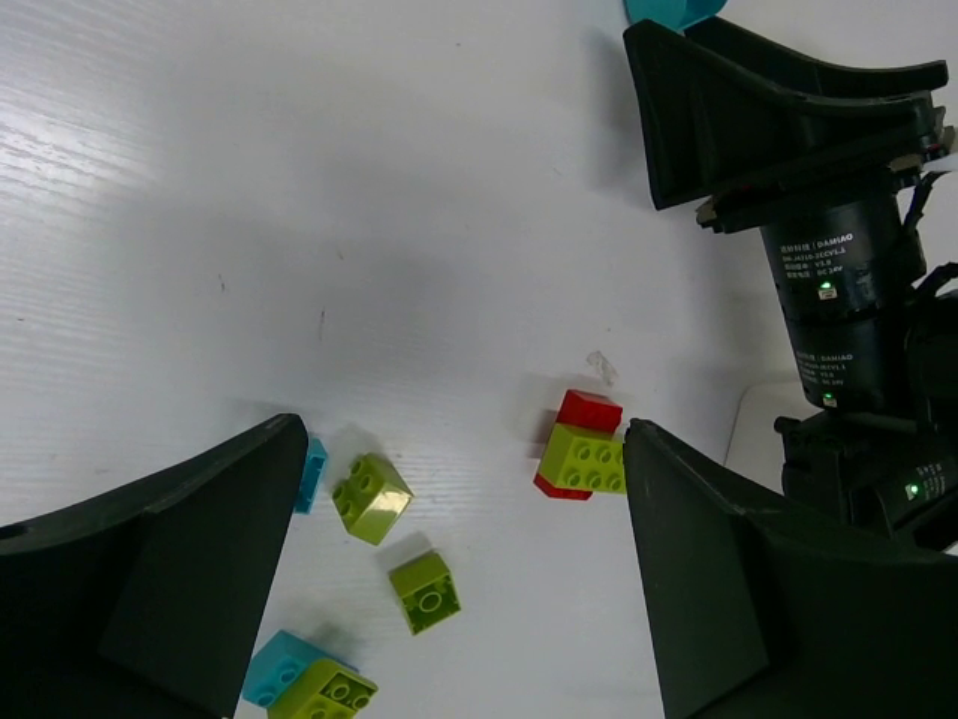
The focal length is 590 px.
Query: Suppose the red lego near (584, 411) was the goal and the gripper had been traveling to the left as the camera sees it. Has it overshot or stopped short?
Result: Overshot
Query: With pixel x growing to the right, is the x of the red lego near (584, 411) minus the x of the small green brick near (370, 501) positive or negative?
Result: Positive
